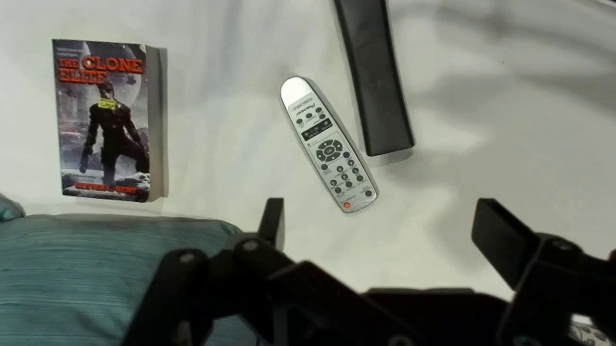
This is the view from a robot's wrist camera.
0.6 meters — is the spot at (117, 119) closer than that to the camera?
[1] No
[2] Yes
[2]
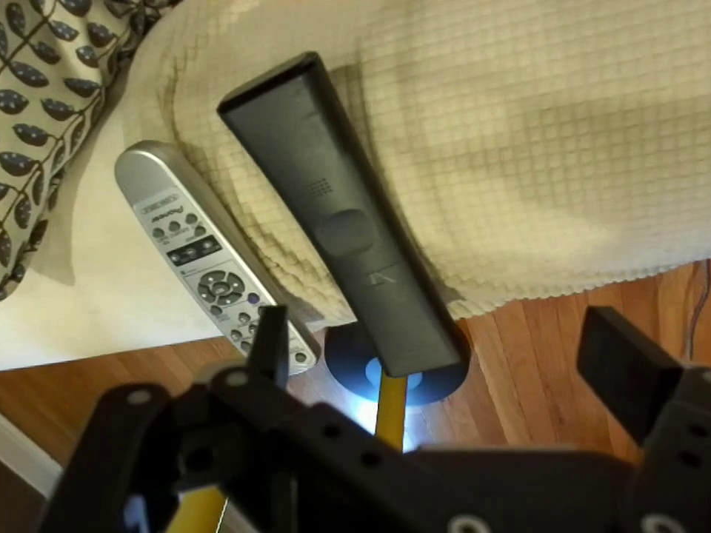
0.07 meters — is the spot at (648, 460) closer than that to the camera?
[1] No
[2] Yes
[1]
